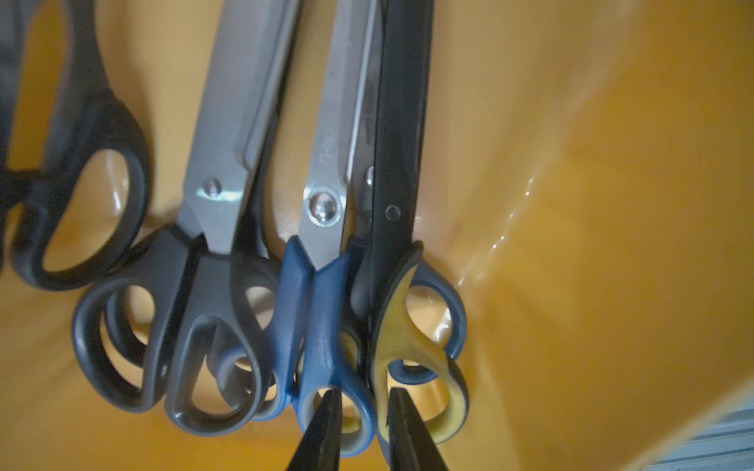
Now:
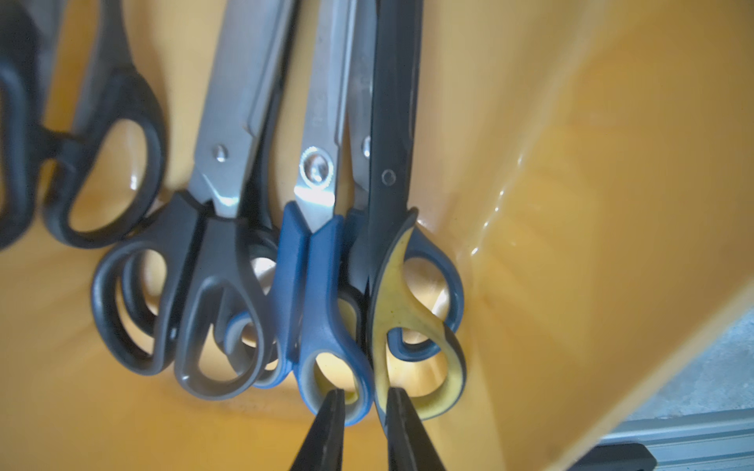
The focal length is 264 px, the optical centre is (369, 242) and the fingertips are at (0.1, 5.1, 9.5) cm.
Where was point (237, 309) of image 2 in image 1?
[231, 346]
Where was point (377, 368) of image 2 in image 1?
[379, 399]
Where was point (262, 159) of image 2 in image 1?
[258, 188]
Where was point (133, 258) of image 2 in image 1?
[117, 293]
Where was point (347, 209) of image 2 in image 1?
[348, 237]
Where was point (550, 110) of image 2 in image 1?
[560, 139]
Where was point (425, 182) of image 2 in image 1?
[429, 211]
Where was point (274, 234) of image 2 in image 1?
[272, 265]
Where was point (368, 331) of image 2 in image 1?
[370, 363]
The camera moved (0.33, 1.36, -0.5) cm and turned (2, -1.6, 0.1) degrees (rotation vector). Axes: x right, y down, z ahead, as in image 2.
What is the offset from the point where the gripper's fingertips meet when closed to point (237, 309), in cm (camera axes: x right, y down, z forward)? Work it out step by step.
Same point in image 1: (231, 346)
Lens distortion: small
Without the rotation = (231, 346) rotated by (-2, 1.6, -0.1) degrees = (239, 355)
Parallax in y = 355 - 309 = 46 px
Pixels from centre = 355 - 242 = 113 px
Depth = (focal length * move down - pixels from centre * move ahead) / parallax = (264 * 1.36 - 113 * (-0.5)) / 46 = (359.04 - (-56.5)) / 46 = 415.54 / 46 = 9.0 cm
Right of the camera: about -4.5 cm
Down from the camera: about 2.1 cm
Offset = (right, down, depth) - fingertips = (-4.5, 2.1, 9.0) - (0.1, 5.1, 9.5) = (-4.6, -3.0, -0.5) cm
Between the fingers? no
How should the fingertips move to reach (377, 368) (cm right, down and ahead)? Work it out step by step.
Same point in image 1: (379, 399)
Lens distortion: small
Without the rotation = (379, 399) rotated by (-2, 1.6, -0.1) degrees = (387, 412)
Parallax in y = 412 - 368 = 44 px
Pixels from centre = 412 - 242 = 170 px
Depth = (focal length * move down - pixels from centre * move ahead) / parallax = (264 * 1.36 - 170 * (-0.5)) / 44 = (359.04 - (-85)) / 44 = 444.04 / 44 = 10.1 cm
Right of the camera: about 0.3 cm
Down from the camera: about 4.5 cm
Offset = (right, down, depth) - fingertips = (0.3, 4.5, 10.1) - (0.1, 5.1, 9.5) = (0.2, -0.6, 0.6) cm
Between the fingers? maybe
